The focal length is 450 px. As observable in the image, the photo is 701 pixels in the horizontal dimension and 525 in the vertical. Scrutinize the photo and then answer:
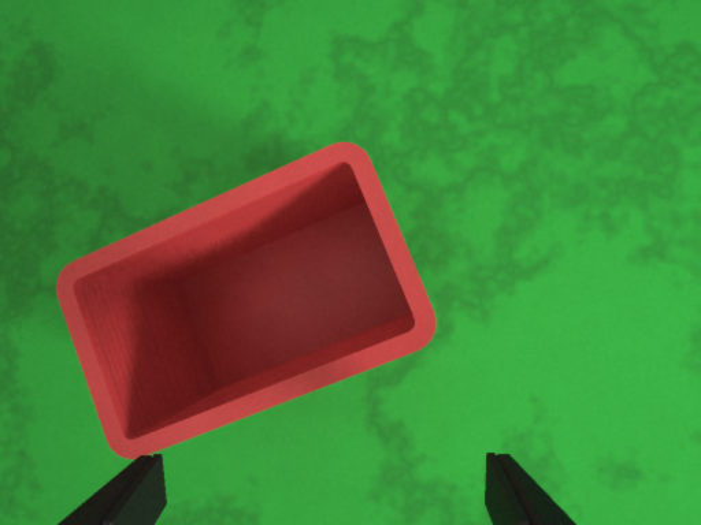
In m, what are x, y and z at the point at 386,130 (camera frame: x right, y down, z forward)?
(0.017, -0.064, 0.215)

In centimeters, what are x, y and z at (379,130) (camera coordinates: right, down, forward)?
(1.4, -6.4, 21.6)

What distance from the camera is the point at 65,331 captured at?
23.4 centimetres

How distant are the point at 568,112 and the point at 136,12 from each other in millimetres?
224

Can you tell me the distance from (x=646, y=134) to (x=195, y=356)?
227 mm

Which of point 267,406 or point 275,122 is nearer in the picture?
point 267,406

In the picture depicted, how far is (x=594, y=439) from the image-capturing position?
0.647ft

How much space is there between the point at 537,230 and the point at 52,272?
246 mm

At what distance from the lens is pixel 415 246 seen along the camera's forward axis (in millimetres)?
211

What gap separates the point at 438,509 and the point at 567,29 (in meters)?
0.228

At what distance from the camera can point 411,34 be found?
21.5 centimetres

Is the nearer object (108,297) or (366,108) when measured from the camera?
(108,297)

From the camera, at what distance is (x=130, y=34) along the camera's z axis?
236mm

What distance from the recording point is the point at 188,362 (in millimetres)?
199

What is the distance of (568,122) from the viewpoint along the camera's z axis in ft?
0.669

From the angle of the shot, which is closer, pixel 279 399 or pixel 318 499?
pixel 279 399

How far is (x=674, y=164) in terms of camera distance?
197 mm

